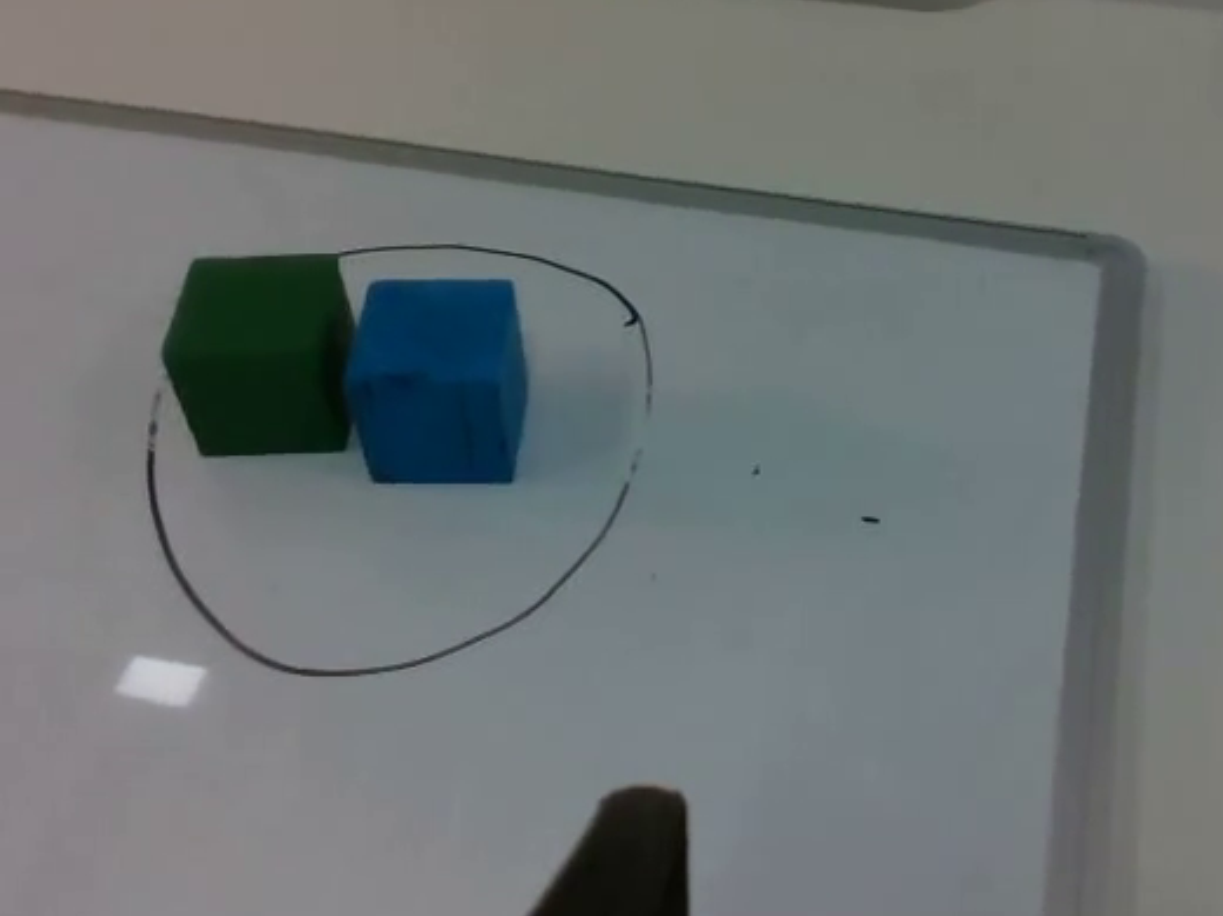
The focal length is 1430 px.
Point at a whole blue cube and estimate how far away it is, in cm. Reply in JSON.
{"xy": [435, 376], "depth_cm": 45.3}
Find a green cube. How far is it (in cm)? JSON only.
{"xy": [264, 325], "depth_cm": 46.9}
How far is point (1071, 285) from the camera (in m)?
0.561
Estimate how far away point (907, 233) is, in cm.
58.3
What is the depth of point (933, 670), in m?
0.441
